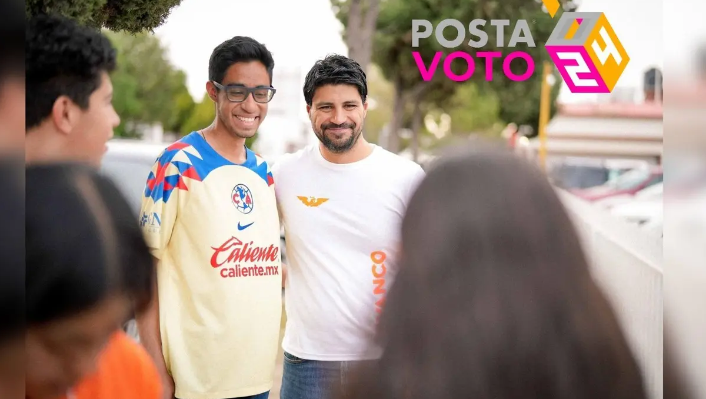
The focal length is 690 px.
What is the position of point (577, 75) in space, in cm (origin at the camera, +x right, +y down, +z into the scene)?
(82, -45, 252)

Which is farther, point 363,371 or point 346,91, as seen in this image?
point 346,91

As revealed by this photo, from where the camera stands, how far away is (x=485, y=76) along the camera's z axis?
2591 mm

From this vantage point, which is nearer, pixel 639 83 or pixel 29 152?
pixel 29 152

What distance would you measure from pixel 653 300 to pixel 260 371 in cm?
136

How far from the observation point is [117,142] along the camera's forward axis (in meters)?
3.92

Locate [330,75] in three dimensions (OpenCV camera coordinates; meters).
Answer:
(-0.08, -0.44, 2.47)

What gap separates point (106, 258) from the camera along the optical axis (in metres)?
1.70

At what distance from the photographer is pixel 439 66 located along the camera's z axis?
101 inches

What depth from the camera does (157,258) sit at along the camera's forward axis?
2.15m

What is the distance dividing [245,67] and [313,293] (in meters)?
0.83

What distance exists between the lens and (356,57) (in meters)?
3.12

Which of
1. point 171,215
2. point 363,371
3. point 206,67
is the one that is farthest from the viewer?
point 206,67

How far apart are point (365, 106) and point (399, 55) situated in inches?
62.0

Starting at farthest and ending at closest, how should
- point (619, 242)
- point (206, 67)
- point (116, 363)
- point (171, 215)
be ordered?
point (619, 242), point (206, 67), point (171, 215), point (116, 363)

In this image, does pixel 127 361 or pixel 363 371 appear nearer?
pixel 363 371

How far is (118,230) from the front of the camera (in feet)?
5.51

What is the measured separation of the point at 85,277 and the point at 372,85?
10.7ft

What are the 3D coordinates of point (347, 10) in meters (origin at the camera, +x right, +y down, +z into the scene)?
(-0.02, -0.92, 3.33)

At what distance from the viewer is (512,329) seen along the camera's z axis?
1046mm

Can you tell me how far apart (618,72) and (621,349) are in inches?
65.4

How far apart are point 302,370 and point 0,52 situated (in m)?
1.47

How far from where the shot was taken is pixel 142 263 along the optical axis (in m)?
1.80
